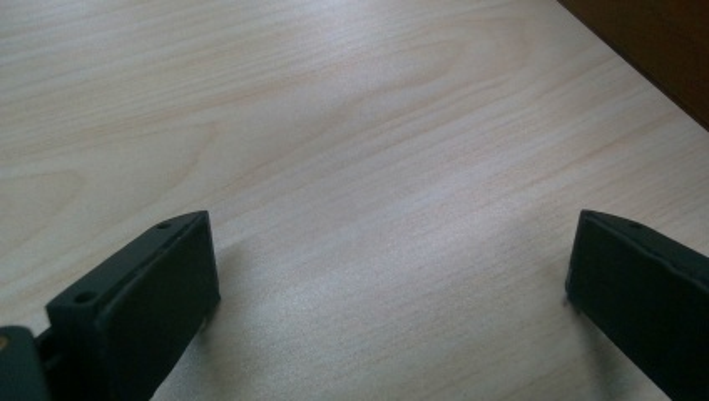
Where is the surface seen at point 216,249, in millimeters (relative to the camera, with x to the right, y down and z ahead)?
(-41, 14, 107)

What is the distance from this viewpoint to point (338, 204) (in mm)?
114

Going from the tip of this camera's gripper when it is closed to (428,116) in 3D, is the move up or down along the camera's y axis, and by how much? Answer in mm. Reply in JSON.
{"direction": "up", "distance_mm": 38}

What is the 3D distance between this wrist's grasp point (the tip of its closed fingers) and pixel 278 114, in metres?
0.055

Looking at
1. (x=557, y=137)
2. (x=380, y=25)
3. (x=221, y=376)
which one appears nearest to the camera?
(x=221, y=376)

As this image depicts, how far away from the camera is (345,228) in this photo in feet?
0.364

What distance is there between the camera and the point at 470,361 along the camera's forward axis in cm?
9.5

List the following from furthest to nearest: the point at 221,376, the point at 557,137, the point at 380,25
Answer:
the point at 380,25 → the point at 557,137 → the point at 221,376

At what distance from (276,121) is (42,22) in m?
0.110

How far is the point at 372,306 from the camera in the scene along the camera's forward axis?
0.101 meters

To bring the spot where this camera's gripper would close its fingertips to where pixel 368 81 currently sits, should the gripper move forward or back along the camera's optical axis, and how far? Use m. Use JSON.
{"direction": "forward", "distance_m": 0.022}

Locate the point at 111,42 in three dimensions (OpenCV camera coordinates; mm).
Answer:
(-96, -63, 142)

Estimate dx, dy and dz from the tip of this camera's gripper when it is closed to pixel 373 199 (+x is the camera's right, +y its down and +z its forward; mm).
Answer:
(-4, -8, 2)

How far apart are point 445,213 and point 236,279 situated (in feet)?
0.215

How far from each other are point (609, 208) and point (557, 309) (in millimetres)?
39

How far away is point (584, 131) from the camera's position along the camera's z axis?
0.126m

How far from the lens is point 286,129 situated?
0.415 feet

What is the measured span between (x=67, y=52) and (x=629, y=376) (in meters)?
0.213

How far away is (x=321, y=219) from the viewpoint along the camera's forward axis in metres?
0.112

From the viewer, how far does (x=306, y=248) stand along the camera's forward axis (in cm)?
10.8

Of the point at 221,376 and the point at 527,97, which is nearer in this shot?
the point at 221,376

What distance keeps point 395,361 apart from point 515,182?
6.8 centimetres

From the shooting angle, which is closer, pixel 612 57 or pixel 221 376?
pixel 221 376

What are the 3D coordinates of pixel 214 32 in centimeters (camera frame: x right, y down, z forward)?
(-5.6, -6.8, 14.6)

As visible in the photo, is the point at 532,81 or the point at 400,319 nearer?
the point at 400,319

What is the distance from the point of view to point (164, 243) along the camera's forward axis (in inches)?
2.76
